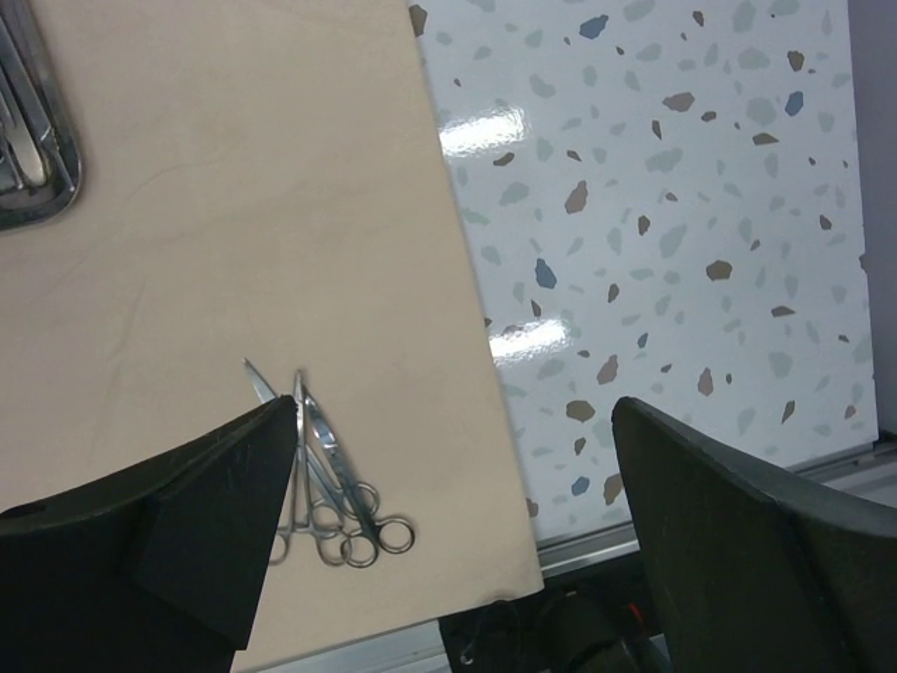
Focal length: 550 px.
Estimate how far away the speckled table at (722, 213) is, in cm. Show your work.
Physical size ~ 27.5 cm
Endpoints: (476, 273), (859, 180)
Apparent size = sqrt((859 - 476)**2 + (273 - 180)**2) = 394 px
Depth = focal length * physical size / apparent size = 550 * 27.5 / 394 = 38.4 cm
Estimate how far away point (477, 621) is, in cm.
40.4
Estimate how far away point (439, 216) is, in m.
0.35
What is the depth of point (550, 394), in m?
0.38
